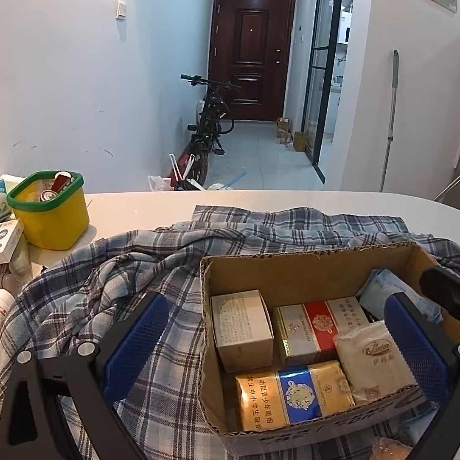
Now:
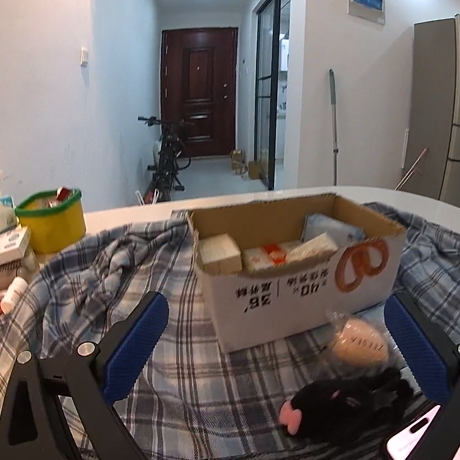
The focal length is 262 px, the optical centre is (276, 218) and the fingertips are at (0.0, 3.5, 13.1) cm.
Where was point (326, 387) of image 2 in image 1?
out of view
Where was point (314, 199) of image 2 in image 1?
[386, 250]
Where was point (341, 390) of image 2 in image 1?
out of view
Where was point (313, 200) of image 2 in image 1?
[384, 251]
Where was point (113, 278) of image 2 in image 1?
[103, 318]
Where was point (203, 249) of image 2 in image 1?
[219, 317]
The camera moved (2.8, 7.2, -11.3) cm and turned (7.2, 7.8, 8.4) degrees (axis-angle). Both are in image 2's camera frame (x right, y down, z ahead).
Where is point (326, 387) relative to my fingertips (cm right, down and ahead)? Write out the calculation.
Same point in image 1: out of view, so can't triangulate
Depth ≈ 15.0 cm
Right of the camera ≈ 3.4 cm
Down from the camera ≈ 11.6 cm
From the fingertips = (right, down, depth) - fingertips = (3.4, 11.6, 15.0) - (0.0, 3.5, 13.1) = (3.4, 8.1, 1.9) cm
Between the fingers? no
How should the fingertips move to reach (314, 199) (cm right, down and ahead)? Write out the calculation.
Same point in image 1: (386, 250)
Lens distortion: small
With the camera's turn undone = (386, 250) rotated by (-7.2, -7.8, -8.4) degrees = (354, 268)
Disparity in y = 268 - 199 = 69 px
Pixels from centre = 268 - 218 = 50 px
Depth = (focal length × move down - pixels from centre × move ahead) / disparity = (262 × 7.2 - 50 × (-11.3)) / 69 = (1886.4 - (-565)) / 69 = 2451.4 / 69 = 35.5 cm
Right of the camera = (x - centre x) × depth / focal length = (314 - 276) × 35.5 / 262 = 5.1 cm
Down from the camera = (y - centre y) × depth / focal length = (199 - 218) × 35.5 / 262 = -2.6 cm
From the fingertips = (right, down, depth) - fingertips = (5.1, -2.6, 35.5) - (0.0, 3.5, 13.1) = (5.1, -6.1, 22.4) cm
Between the fingers? no
